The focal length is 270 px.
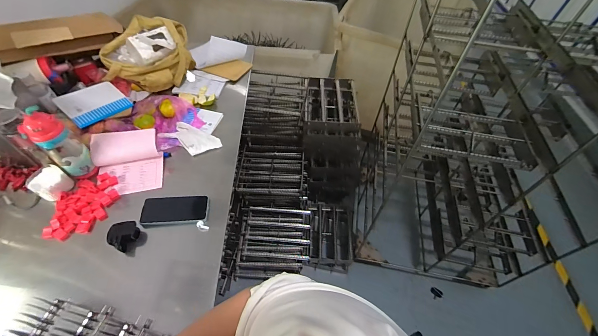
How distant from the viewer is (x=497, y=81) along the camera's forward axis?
92.7 cm

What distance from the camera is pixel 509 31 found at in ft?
3.00

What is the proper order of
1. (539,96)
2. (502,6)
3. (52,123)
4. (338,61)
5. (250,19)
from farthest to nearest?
(250,19) > (338,61) > (539,96) > (502,6) > (52,123)

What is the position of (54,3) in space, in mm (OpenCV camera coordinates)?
(-1013, -681, 1105)

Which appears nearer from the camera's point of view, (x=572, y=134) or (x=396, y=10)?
(x=572, y=134)

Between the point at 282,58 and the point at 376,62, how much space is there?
494 mm

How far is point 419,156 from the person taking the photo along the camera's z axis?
5.166 feet

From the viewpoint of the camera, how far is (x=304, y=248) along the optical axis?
1.26m

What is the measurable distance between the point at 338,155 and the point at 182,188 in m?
0.77

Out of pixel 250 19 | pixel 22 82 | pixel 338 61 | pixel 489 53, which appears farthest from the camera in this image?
pixel 250 19

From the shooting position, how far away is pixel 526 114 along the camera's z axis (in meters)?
0.82

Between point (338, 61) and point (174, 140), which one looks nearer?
point (174, 140)

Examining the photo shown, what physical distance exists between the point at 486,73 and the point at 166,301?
142.9 cm

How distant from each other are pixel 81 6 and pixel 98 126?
0.82 metres

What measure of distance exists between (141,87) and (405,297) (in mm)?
1558

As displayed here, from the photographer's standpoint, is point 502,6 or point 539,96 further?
point 539,96

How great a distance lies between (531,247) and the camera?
1116 millimetres

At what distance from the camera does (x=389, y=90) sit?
4.204ft

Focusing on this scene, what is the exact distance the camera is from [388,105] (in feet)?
4.26

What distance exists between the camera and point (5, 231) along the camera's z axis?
26.11 inches

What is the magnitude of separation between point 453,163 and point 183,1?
6.050ft

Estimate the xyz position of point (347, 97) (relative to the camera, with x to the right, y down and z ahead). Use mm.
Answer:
(253, -370, 1408)

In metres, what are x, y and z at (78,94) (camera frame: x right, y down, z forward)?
(-0.686, -0.231, 0.834)
